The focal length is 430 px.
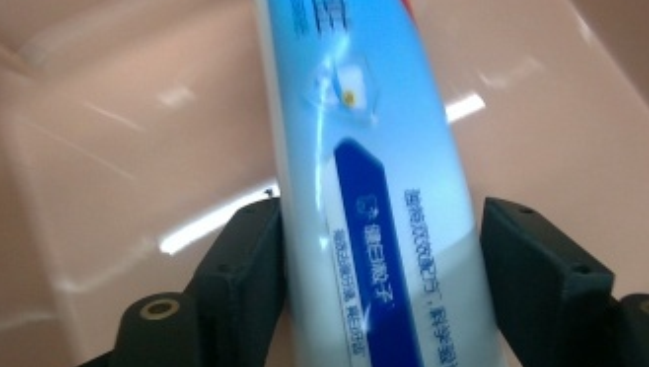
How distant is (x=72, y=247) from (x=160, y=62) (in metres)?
0.081

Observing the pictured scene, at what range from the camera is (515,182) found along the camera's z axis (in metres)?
0.153

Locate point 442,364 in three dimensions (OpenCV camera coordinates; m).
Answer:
(0.024, 0.036, 0.083)

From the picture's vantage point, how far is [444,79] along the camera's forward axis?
167 mm

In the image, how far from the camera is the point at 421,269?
3.48 inches

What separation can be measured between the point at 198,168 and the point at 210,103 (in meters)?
0.027

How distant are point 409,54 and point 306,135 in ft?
0.111

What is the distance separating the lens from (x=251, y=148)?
0.547 ft

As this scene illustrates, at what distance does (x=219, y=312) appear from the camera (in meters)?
0.071

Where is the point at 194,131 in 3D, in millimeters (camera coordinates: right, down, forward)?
(-51, -20, 171)

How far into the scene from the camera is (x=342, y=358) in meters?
0.084

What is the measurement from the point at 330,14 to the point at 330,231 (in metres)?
0.052

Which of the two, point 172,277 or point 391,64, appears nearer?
point 391,64

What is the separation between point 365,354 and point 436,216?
0.107 feet

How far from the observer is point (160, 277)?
0.157 meters

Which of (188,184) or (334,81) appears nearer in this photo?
(334,81)

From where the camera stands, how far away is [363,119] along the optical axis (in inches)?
3.84

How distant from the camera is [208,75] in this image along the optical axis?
0.177 m

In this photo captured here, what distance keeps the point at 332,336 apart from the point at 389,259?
0.064 ft

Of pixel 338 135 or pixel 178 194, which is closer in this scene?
pixel 338 135

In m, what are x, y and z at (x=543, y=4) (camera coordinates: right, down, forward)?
(0.088, -0.072, 0.171)
